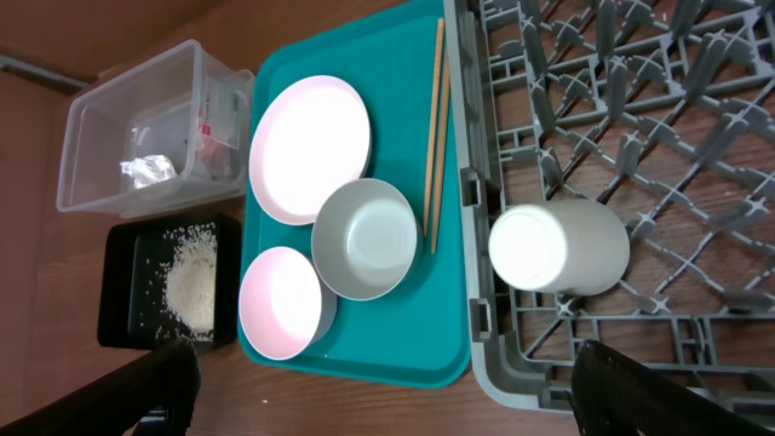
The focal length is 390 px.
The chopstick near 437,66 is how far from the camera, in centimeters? 42.0
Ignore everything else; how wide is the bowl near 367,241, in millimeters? 118
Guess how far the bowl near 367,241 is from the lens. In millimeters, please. 431
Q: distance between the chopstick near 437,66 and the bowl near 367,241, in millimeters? 204
